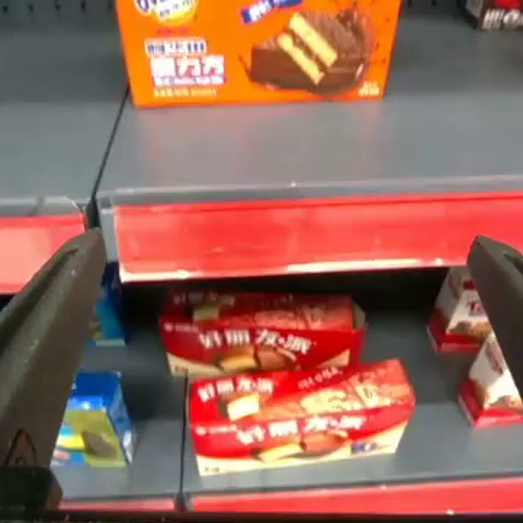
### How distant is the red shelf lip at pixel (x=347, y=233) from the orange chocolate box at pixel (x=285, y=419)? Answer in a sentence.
The distance from the orange chocolate box at pixel (x=285, y=419) to the red shelf lip at pixel (x=347, y=233) is 267 mm.

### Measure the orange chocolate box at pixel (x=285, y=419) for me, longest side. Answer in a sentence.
Physically, the orange chocolate box at pixel (x=285, y=419) is about 211 mm in length.

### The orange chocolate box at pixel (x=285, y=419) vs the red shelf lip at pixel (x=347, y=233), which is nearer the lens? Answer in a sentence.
In the depth comparison of the orange chocolate box at pixel (x=285, y=419) and the red shelf lip at pixel (x=347, y=233), the closer one is the red shelf lip.

